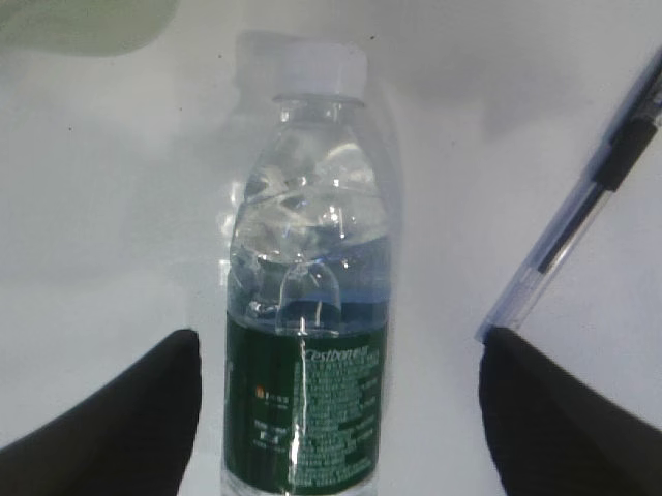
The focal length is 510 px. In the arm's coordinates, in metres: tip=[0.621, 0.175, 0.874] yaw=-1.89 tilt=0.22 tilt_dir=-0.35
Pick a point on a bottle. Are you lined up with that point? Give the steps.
Bottle: pixel (308, 311)
Where the gripper would land: (338, 309)
Gap right in the image ≈ -0.010 m
Gap up in the image ≈ 0.000 m
Image right, in the arm's axes = (cos(yaw), sin(yaw)) = (cos(-1.89), sin(-1.89)) = (-0.314, -0.949)
Image up, in the arm's axes = (-sin(yaw), cos(yaw)) = (0.949, -0.314)
Move = gap right × image right + gap up × image up = -0.010 × (-0.314, -0.949) + 0.000 × (0.949, -0.314) = (0.003, 0.009) m
Goal = tip + move = (0.621, 0.175) + (0.003, 0.009) = (0.624, 0.184) m
Distance to move = √(0.003² + 0.009²) = 0.009 m
Lined up (within 0.02 m)? 0.009 < 0.02, so yes
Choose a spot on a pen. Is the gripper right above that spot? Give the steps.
Pen: pixel (579, 217)
Where the gripper would land: (338, 309)
Gap right in the image ≈ 0.101 m
Gap up in the image ≈ 0.023 m
Image right, in the arm's axes = (cos(yaw), sin(yaw)) = (cos(-1.89), sin(-1.89)) = (-0.314, -0.949)
Image up, in the arm's axes = (-sin(yaw), cos(yaw)) = (0.949, -0.314)
Move = gap right × image right + gap up × image up = 0.101 × (-0.314, -0.949) + 0.023 × (0.949, -0.314) = (-0.010, -0.103) m
Goal = tip + move = (0.621, 0.175) + (-0.010, -0.103) = (0.611, 0.072) m
Distance to move = √((-0.010)² + (-0.103)²) = 0.103 m
Lined up (within 0.02 m)? 0.103 ≥ 0.02, so no
